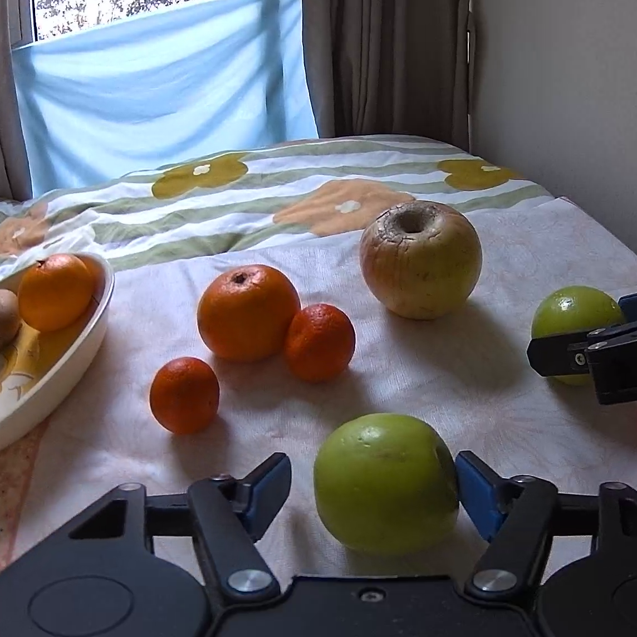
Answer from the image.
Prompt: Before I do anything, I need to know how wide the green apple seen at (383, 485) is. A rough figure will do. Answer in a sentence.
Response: The green apple seen at (383, 485) has a width of 0.05 m.

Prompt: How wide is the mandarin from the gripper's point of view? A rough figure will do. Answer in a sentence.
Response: To fit around the mandarin, the fingers should spread 0.03 m.

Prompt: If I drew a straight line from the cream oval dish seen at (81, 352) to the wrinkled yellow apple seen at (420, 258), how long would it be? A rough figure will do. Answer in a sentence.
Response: The actual distance between the cream oval dish and the wrinkled yellow apple seen at (420, 258) is close to 0.20 m.

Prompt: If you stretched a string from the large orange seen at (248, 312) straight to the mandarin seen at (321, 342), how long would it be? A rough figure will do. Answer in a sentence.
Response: From the large orange to the mandarin it is 0.04 m.

